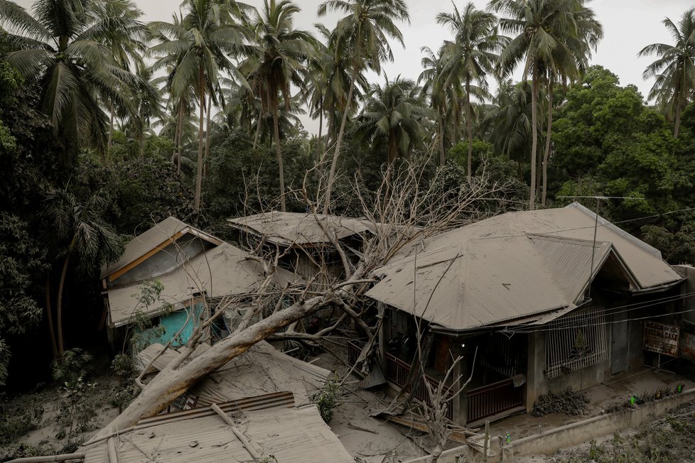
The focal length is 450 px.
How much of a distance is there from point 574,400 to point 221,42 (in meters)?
18.3

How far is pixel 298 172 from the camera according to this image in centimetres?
2648

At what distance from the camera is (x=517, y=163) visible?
29766 millimetres

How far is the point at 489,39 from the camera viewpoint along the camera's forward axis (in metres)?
25.2

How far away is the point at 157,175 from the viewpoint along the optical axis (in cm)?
1728

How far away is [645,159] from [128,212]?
73.5 feet

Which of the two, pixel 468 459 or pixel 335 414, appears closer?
pixel 468 459

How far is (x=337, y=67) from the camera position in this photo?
75.4 feet

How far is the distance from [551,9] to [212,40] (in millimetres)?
14977

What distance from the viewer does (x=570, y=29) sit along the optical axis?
64.5 feet

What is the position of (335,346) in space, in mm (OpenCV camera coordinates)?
(-370, 3648, 14125)

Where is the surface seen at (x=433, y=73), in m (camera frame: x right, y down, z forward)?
(6.01, -11.00, 31.11)

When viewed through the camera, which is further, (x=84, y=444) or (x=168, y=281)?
(x=168, y=281)

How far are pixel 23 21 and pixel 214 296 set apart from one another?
9138 millimetres

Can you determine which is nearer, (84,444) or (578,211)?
(84,444)

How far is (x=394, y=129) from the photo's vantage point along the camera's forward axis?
25.8m

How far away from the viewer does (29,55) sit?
12055 mm

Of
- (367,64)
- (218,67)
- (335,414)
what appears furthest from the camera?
(367,64)

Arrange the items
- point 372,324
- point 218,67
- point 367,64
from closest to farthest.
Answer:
point 372,324
point 218,67
point 367,64

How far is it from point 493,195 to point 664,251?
7.75 meters

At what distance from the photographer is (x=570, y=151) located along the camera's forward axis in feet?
78.4

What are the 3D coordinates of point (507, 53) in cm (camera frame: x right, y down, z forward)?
(752, -835, 2098)

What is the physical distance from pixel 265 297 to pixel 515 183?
17450mm
